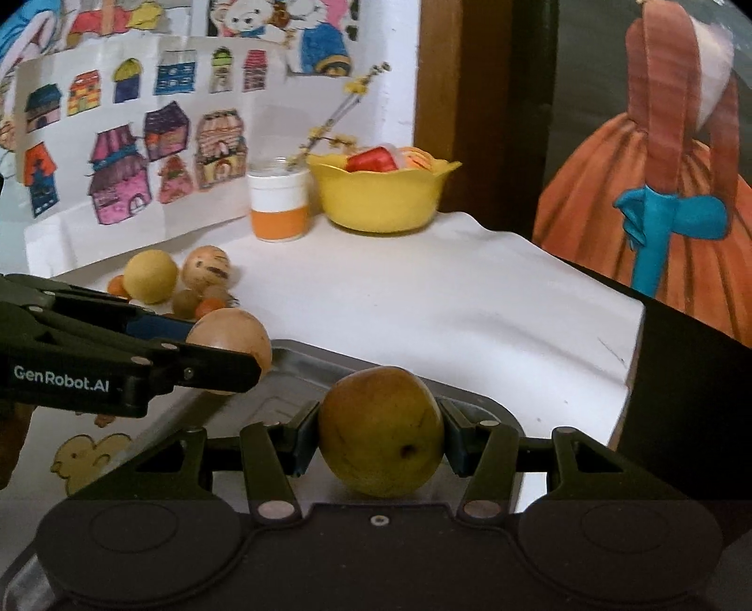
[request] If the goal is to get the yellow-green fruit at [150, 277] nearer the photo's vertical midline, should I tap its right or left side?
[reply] Left.
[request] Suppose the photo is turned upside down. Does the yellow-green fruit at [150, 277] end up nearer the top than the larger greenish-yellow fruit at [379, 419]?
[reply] No.
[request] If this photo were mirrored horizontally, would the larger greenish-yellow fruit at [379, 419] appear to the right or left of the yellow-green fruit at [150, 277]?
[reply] Left.
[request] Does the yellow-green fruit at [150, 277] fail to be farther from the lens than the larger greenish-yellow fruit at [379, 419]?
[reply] No.
